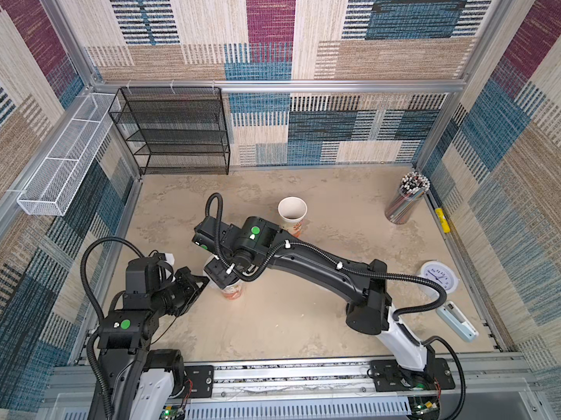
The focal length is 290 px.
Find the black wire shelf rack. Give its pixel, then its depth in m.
(168, 130), 1.125 m
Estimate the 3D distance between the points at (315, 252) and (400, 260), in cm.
58.8
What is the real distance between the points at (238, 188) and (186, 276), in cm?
56.6
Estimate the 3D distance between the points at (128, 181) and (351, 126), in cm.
92.4
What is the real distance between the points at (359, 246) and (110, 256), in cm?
86.9
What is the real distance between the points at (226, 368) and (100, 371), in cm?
40.2
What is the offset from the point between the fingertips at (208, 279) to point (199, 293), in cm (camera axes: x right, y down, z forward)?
-0.4, 0.7, -7.9
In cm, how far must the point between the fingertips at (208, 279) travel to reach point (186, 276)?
10.6
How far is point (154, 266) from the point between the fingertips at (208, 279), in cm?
19.8
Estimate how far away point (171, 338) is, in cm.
82.2
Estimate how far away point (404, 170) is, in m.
1.241
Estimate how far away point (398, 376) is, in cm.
75.0
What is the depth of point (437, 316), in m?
0.851
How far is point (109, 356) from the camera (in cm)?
47.2
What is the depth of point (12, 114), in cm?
66.4
